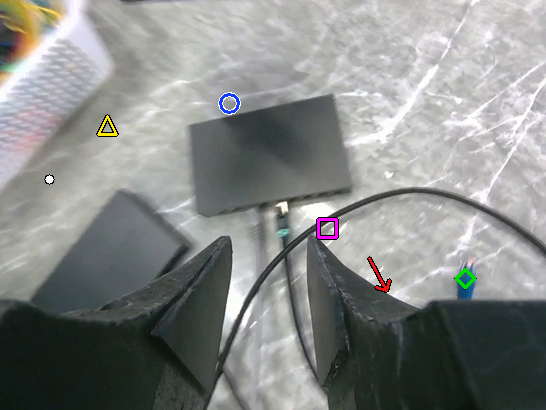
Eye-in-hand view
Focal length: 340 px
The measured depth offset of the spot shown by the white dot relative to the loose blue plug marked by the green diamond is 11.8 centimetres.
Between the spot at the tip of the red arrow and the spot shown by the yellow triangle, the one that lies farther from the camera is the spot shown by the yellow triangle.
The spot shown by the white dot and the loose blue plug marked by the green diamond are 47.4 centimetres apart.
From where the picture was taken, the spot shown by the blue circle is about 38.7 centimetres away.
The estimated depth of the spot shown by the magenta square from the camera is 34.0 centimetres.
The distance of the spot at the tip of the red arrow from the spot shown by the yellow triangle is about 37.4 centimetres.
